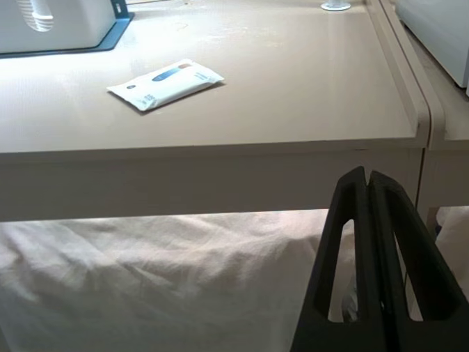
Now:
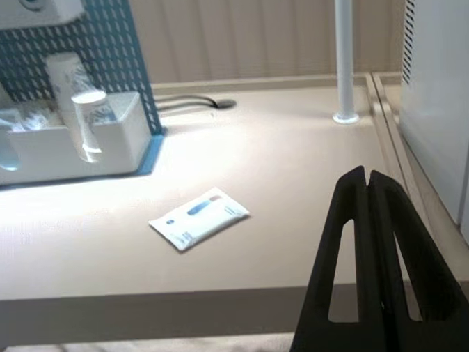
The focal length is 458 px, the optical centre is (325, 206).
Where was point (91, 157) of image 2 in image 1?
[41, 25]
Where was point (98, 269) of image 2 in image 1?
[43, 129]
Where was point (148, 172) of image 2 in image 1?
[109, 48]
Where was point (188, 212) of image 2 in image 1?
[153, 79]
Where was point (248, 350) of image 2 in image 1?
[224, 254]
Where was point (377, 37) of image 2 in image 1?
out of view
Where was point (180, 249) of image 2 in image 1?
[142, 109]
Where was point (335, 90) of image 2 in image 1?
out of view
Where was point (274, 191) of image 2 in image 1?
[253, 64]
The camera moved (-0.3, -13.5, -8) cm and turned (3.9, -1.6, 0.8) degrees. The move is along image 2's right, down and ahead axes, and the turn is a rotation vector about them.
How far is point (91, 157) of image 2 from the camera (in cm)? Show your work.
Same point in image 1: (41, 25)
Lens distortion: small
Without the rotation = (41, 25) rotated by (-3.9, 1.6, -0.8) degrees = (63, 66)
Shift in y = 66 - 157 = -91 px
Pixels from centre = 66 - 206 = -140 px
Depth = (focal length * move down - pixels from centre * move ahead) / shift = (458 * (-13.5) - (-140) * (-8)) / (-91) = (-6183 - 1120) / (-91) = -7303 / (-91) = 80.3 cm
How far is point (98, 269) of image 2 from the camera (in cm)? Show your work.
Same point in image 1: (43, 129)
Lens distortion: small
Without the rotation = (43, 129) rotated by (-3.9, 1.6, -0.8) degrees = (62, 165)
Shift in y = 165 - 269 = -104 px
Pixels from centre = 165 - 206 = -41 px
Depth = (focal length * move down - pixels from centre * move ahead) / shift = (458 * (-13.5) - (-41) * (-8)) / (-104) = (-6183 - 328) / (-104) = -6511 / (-104) = 62.6 cm
